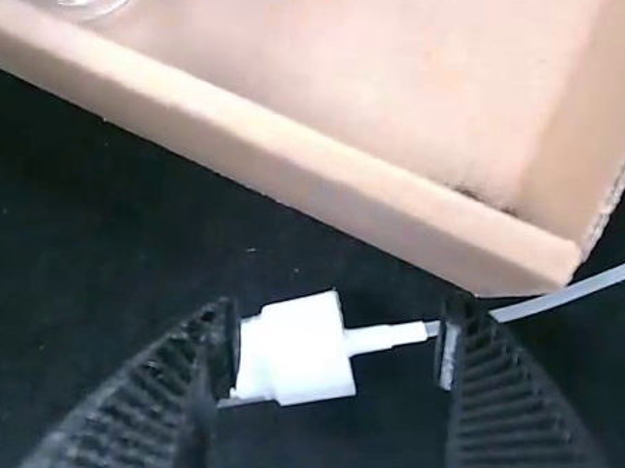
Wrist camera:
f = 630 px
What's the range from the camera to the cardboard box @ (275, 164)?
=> 12 centimetres
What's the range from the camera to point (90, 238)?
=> 15 centimetres
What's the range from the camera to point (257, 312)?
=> 15 centimetres
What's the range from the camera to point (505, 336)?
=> 12 centimetres
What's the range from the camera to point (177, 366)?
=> 11 centimetres
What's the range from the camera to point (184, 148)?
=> 15 centimetres
